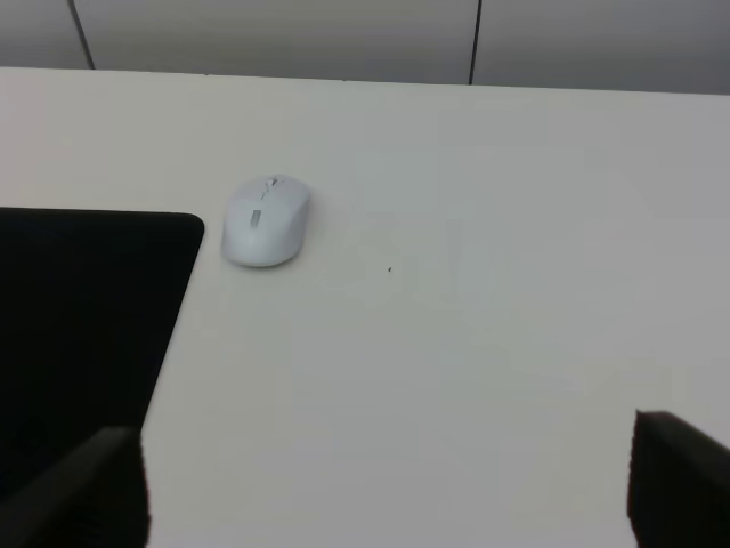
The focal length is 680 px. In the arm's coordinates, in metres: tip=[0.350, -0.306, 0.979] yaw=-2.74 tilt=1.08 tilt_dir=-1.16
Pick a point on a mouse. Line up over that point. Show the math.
Mouse: pixel (265, 223)
Going straight down, the gripper lands: below the image
Offset right in the image ≈ -0.078 m
Offset up in the image ≈ 0.282 m
Image right, in the arm's axes = (cos(yaw), sin(yaw)) = (cos(-2.74), sin(-2.74)) = (-0.920, -0.391)
Image up, in the arm's axes = (-sin(yaw), cos(yaw)) = (0.391, -0.920)
Move = offset right · image right + offset up · image up = -0.078 · (-0.920, -0.391) + 0.282 · (0.391, -0.920) = (0.182, -0.229) m
Target = tip + move = (0.350, -0.306) + (0.182, -0.229) = (0.532, -0.535) m
Distance to move = √(0.182² + (-0.229)²) = 0.293 m
Lined up before the move (within 0.02 m)? 0.293 ≥ 0.02, so no
